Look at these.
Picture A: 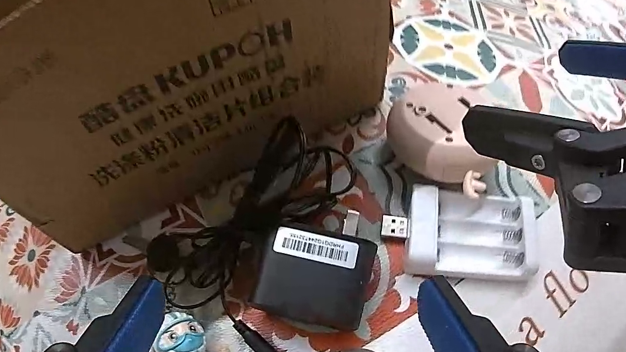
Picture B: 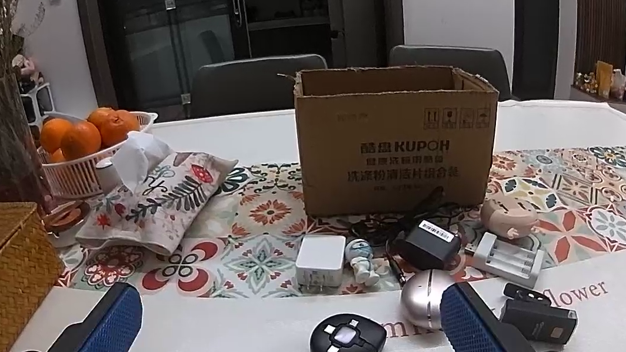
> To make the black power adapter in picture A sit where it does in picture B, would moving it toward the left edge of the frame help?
No
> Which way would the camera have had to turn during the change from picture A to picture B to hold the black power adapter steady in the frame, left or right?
Right
